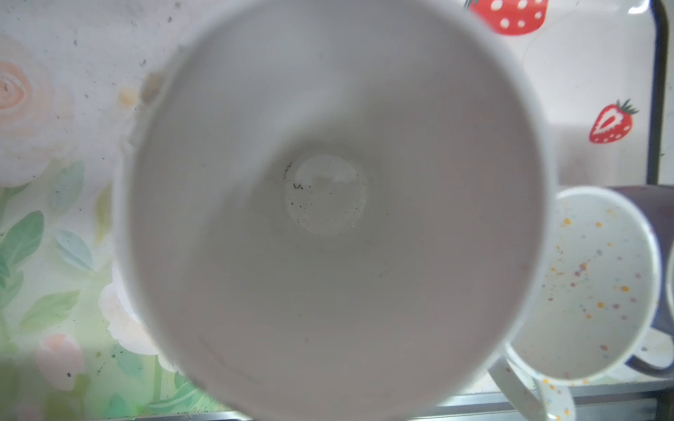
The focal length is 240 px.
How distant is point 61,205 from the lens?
177 millimetres

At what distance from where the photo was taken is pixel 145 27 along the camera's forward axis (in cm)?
17.5

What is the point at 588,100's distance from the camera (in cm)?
20.8

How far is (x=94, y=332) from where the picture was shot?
18.4 centimetres

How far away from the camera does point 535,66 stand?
0.664 feet

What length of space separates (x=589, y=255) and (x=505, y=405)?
0.176 meters

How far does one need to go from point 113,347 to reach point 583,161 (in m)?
0.424

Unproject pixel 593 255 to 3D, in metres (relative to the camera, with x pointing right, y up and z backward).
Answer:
(0.152, -0.029, -0.136)

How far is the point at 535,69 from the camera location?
20.2 centimetres

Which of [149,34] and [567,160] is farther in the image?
[567,160]

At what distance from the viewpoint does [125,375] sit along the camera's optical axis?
18.8 cm

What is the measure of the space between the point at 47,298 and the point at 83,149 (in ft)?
0.362

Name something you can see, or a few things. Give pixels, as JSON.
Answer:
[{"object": "pale cup", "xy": [328, 218]}]

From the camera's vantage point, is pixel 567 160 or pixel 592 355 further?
pixel 567 160

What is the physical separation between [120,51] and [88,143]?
6.8 cm

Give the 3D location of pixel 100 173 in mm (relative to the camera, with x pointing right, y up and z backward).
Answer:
(-171, 21, -178)

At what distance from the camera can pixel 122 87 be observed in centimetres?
17.6

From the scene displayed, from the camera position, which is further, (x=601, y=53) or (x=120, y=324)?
(x=601, y=53)
